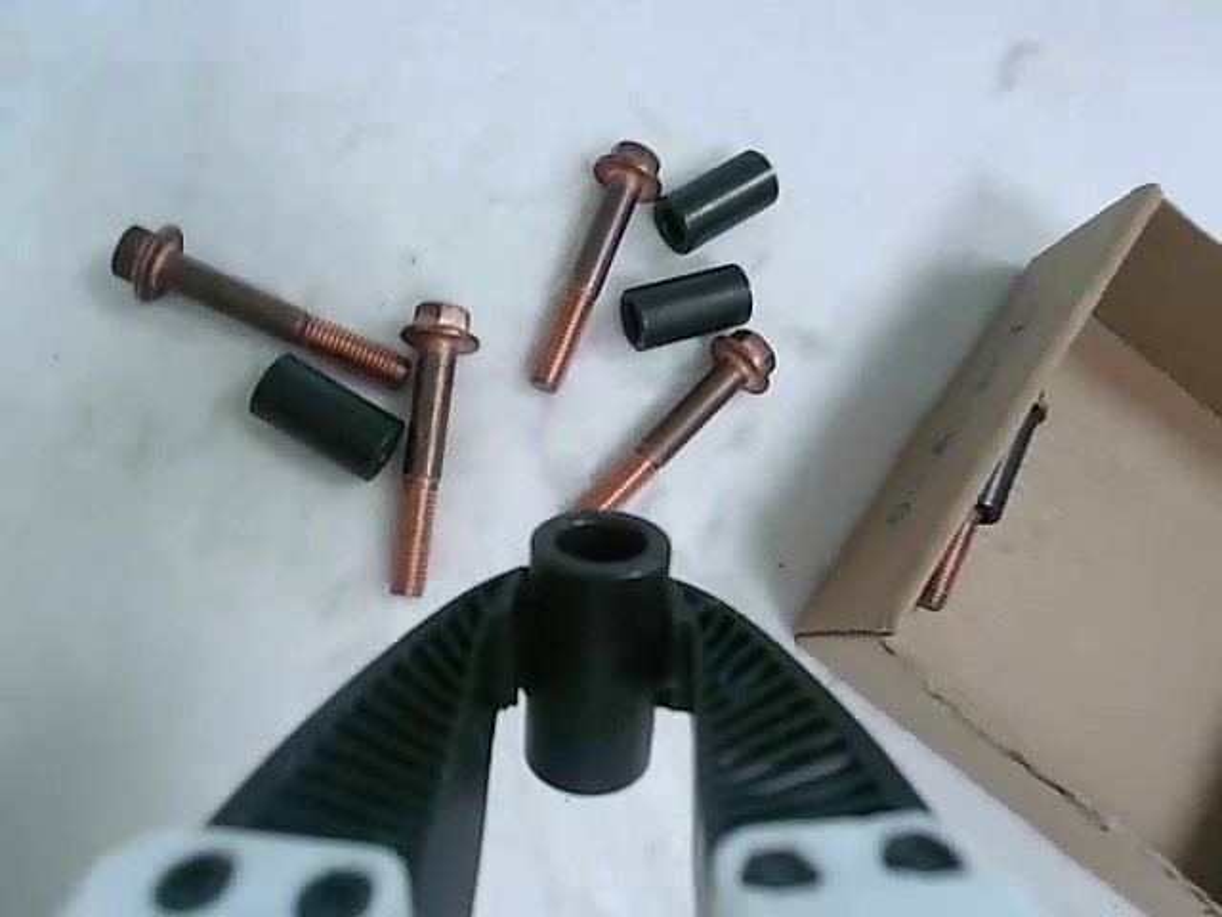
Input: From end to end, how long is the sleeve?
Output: 1.7 inches
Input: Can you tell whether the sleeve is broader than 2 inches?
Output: no
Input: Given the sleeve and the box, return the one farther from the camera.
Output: the box
